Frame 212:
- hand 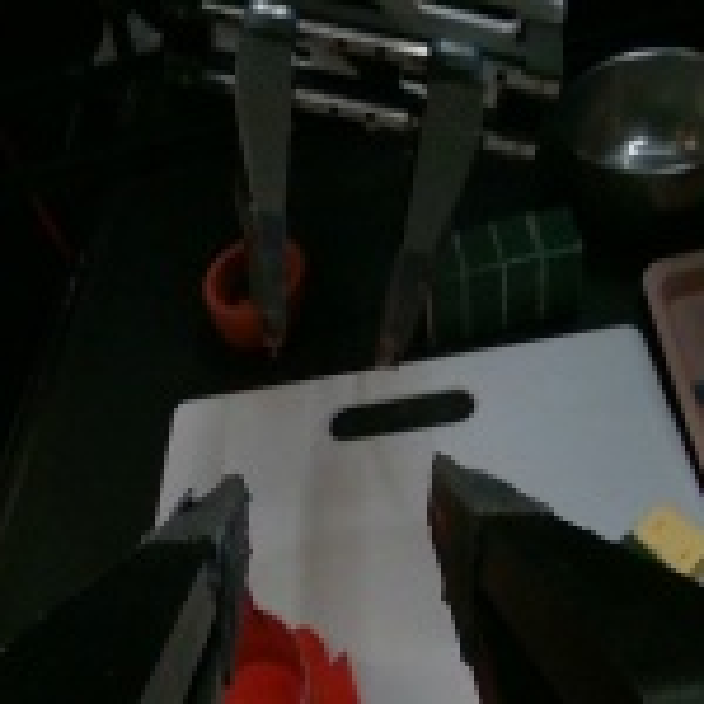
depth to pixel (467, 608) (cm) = 12.8
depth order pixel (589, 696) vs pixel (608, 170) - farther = pixel (608, 170)
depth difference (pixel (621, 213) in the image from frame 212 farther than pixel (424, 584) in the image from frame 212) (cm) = 9.7
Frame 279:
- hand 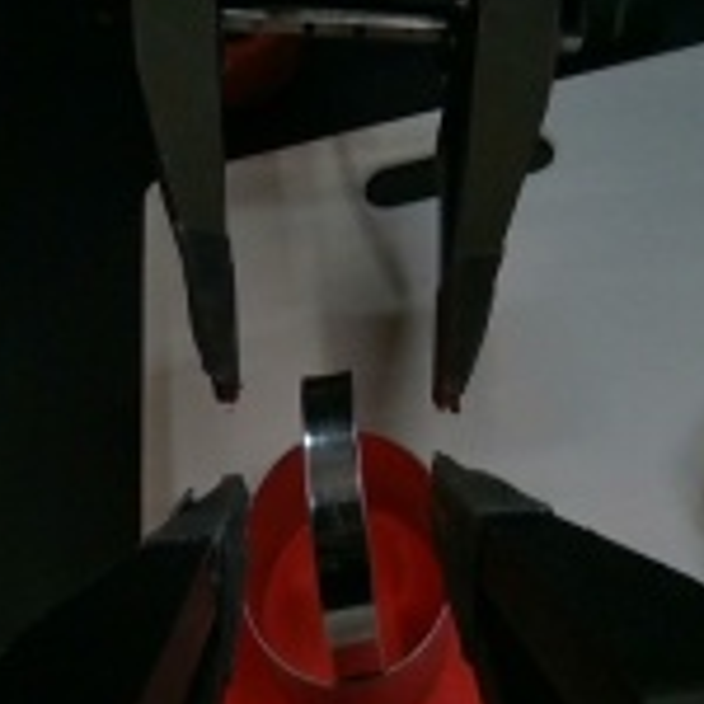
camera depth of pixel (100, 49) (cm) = 41.9
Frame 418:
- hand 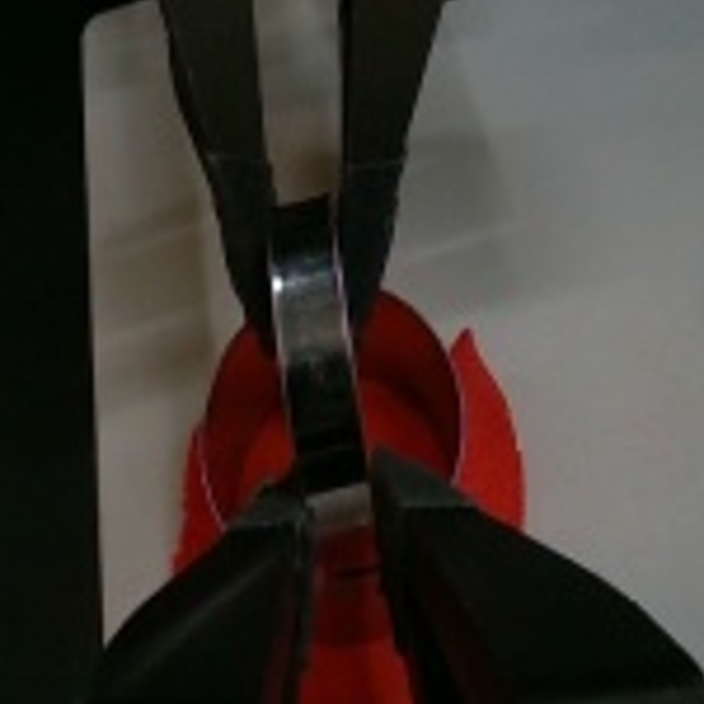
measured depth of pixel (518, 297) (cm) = 21.5
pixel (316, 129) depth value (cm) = 25.4
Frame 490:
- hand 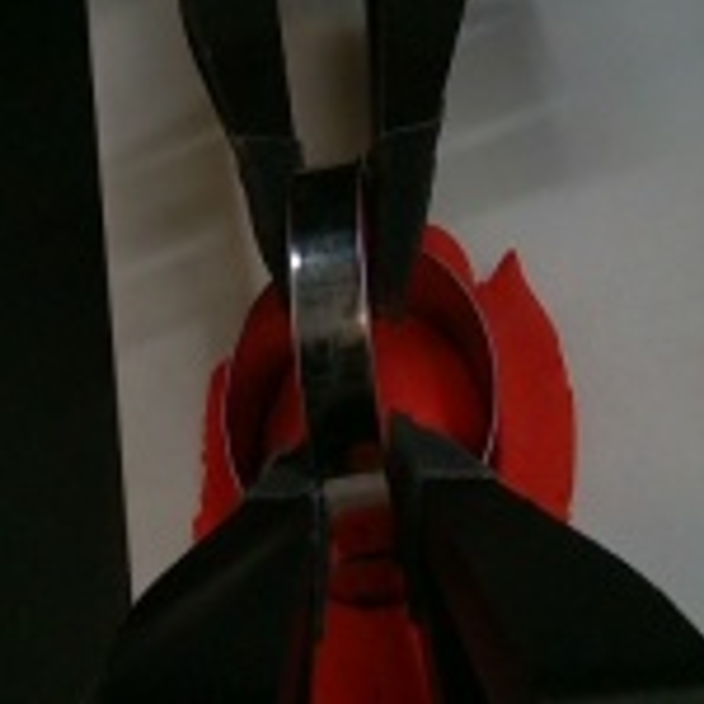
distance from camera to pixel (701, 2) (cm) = 19.9
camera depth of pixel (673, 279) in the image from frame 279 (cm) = 28.5
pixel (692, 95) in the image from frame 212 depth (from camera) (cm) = 46.9
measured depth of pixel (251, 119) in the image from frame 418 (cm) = 14.6
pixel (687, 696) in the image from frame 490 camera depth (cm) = 7.3
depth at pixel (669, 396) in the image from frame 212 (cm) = 39.4
